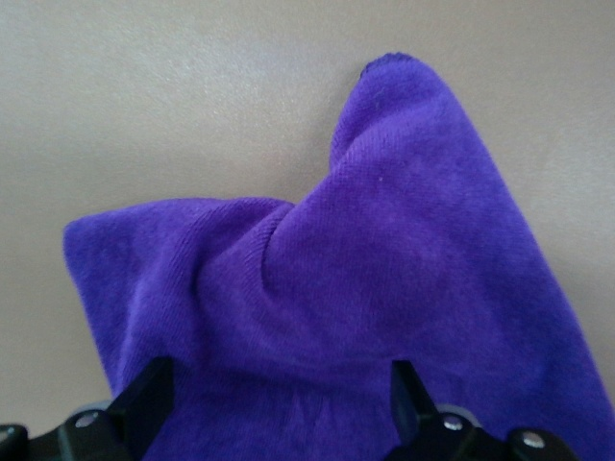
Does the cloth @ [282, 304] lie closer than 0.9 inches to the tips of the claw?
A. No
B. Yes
A
